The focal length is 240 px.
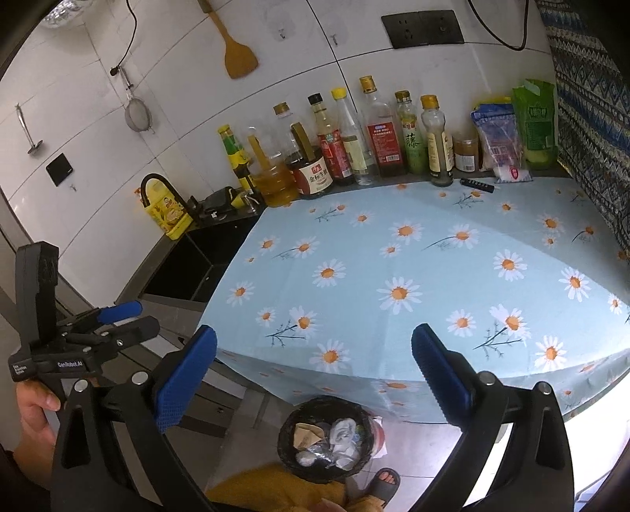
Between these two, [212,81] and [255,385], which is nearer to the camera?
[212,81]

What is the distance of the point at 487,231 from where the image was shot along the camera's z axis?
1.095 ft

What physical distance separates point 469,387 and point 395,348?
235mm

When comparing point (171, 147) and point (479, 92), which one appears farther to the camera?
point (171, 147)

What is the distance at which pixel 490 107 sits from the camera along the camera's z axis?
13.41 inches

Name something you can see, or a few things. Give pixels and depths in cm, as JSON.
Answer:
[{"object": "daisy tablecloth", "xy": [394, 256], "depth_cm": 38.6}, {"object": "small black trash bin", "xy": [286, 437], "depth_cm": 52.7}]

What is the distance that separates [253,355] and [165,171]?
0.88 m

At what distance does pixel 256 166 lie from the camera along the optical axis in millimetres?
596

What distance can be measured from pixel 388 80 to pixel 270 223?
46.5 centimetres

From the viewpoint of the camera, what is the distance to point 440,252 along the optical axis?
1.153 feet

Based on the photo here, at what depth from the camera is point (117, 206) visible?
65.2cm

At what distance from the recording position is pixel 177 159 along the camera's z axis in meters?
0.77

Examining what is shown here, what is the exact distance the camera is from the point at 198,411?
3.008 ft

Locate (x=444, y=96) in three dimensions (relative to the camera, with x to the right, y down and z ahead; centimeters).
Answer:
(30.3, -37.7, 39.5)

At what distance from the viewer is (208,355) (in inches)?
3.99

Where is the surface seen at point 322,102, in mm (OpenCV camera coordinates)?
(24, -369, 475)

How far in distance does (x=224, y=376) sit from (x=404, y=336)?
1.11 metres

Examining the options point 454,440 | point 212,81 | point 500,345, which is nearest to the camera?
point 500,345
